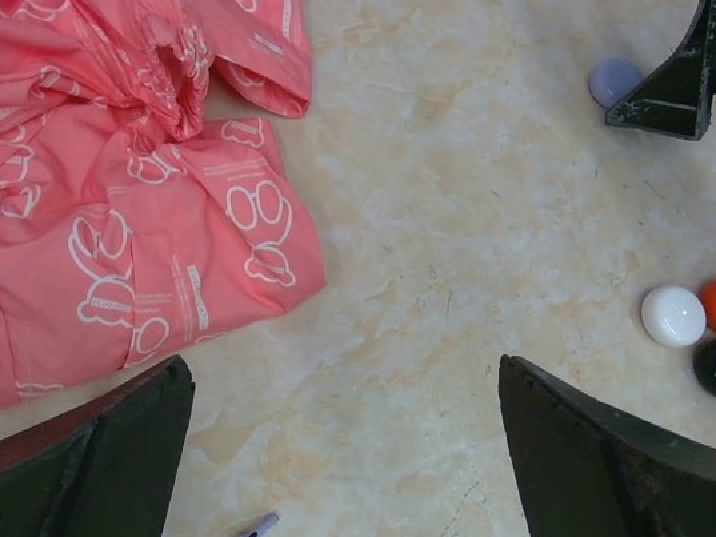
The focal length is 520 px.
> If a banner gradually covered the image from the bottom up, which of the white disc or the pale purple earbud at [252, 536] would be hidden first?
the pale purple earbud
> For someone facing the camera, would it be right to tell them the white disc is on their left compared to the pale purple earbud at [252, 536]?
yes
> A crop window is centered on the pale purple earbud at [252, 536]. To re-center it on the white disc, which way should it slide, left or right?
right
